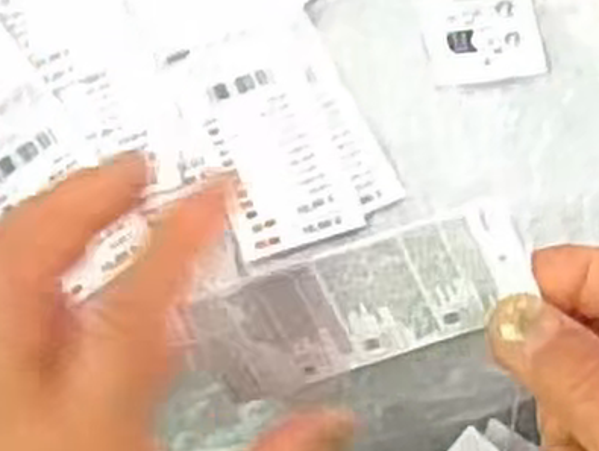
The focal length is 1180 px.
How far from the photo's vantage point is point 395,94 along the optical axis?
43.5 centimetres

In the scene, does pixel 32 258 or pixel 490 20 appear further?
pixel 490 20

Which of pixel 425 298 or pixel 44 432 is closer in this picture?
pixel 44 432

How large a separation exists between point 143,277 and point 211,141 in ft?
0.51

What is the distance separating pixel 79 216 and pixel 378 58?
0.592 feet

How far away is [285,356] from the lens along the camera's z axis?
335 millimetres

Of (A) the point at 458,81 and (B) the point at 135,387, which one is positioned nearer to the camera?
(B) the point at 135,387

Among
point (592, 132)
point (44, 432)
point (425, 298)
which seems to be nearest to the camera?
point (44, 432)

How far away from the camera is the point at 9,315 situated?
284mm

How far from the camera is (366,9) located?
1.490ft

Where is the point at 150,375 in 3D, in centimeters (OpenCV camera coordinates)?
(-3.5, 3.6, 28.1)

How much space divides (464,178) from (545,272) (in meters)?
0.11

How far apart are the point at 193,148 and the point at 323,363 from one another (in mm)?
126

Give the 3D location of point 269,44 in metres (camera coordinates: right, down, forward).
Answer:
(-0.011, -0.068, 0.450)

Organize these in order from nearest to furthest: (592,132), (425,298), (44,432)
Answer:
(44,432) < (425,298) < (592,132)

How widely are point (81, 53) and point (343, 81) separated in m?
0.10

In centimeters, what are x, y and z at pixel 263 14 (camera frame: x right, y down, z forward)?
(-1.4, -8.0, 45.6)

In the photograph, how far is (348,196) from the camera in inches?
16.43

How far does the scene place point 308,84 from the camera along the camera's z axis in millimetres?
441

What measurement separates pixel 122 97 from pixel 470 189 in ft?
0.44

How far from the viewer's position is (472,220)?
0.995 ft

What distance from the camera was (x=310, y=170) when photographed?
0.42 m

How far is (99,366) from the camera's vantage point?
0.28 meters
